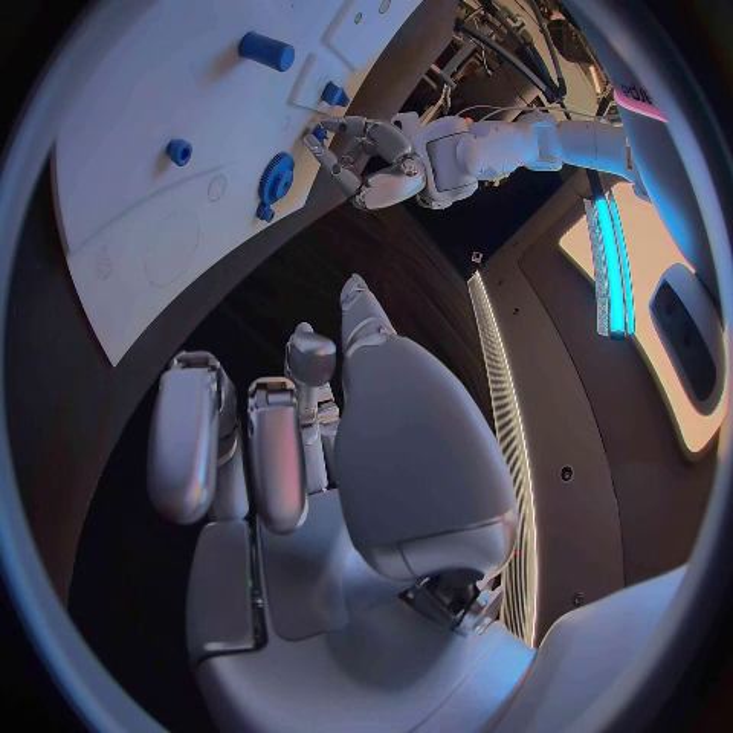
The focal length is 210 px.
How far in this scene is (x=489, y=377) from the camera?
2039mm

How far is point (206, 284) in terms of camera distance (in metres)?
0.241

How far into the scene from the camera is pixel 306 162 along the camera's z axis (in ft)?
0.874

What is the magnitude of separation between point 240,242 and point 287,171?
101 mm

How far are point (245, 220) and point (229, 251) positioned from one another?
0.039 m

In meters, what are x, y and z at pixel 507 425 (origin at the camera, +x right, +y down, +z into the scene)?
(1.402, 0.455, 1.637)

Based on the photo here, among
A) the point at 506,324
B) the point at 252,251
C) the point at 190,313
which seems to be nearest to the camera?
the point at 190,313

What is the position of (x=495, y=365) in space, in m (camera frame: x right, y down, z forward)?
(1.525, -0.002, 2.036)

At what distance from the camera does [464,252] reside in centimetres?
275.5

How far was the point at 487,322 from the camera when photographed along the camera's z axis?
2347mm

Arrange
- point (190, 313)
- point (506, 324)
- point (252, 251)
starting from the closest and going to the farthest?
point (190, 313) < point (252, 251) < point (506, 324)

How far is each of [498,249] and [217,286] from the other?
3.645 metres

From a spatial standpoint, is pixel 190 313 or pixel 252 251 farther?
pixel 252 251

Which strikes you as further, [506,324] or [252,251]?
[506,324]

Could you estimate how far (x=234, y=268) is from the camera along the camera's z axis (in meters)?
0.296

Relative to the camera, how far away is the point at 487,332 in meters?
2.295

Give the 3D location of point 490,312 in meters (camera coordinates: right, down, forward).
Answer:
(1.720, -0.568, 2.365)

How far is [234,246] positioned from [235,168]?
0.102 m

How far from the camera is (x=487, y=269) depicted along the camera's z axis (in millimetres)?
2673

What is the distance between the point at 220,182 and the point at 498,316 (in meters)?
2.838

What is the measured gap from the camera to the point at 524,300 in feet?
6.530

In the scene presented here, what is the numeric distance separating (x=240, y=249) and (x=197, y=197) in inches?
7.11
